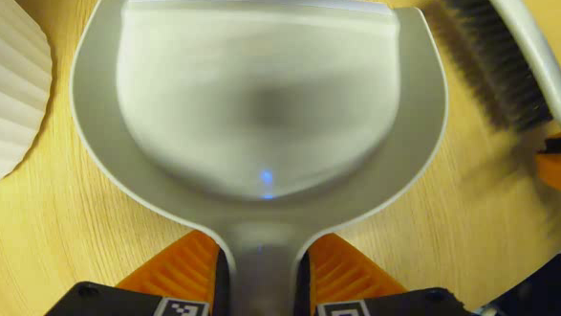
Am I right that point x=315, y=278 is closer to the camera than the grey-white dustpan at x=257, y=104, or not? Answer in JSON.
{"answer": true}
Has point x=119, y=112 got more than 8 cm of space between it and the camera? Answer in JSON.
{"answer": true}
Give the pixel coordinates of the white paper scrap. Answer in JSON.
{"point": null}
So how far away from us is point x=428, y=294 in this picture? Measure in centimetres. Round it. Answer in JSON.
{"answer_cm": 8}
